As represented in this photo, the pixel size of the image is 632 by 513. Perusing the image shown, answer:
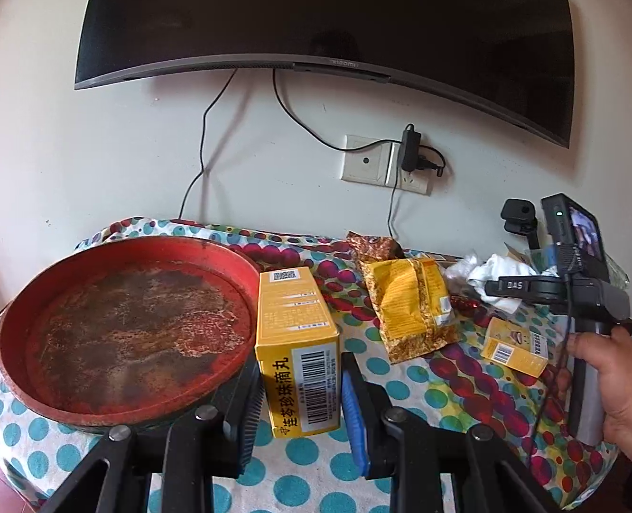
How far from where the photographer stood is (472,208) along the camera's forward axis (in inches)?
21.90

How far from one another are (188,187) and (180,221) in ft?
0.24

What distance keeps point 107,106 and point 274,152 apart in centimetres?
39.1

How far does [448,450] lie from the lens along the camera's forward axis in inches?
2.38

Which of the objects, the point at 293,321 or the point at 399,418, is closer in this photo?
the point at 399,418

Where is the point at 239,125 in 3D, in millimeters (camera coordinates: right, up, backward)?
(-137, 243, -486)

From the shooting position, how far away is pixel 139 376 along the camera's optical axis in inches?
8.36

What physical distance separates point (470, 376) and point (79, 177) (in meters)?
0.82

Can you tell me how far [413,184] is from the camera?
52.9 cm

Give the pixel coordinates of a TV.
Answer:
[329, 14]

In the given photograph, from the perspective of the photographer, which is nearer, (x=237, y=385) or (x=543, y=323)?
(x=237, y=385)

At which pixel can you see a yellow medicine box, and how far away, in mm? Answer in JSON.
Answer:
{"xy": [296, 327], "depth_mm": 104}

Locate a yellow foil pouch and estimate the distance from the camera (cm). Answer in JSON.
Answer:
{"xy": [410, 308], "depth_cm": 31.7}

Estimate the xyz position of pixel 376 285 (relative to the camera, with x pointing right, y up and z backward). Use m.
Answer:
(0.070, -0.033, -0.332)

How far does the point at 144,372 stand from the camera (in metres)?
0.22

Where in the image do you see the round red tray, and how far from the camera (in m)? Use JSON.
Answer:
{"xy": [116, 249], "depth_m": 0.371}

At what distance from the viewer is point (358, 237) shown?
43.4 centimetres

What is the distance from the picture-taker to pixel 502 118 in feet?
1.38

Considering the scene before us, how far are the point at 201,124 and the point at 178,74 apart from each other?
12.3cm

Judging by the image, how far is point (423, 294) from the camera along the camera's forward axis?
317mm
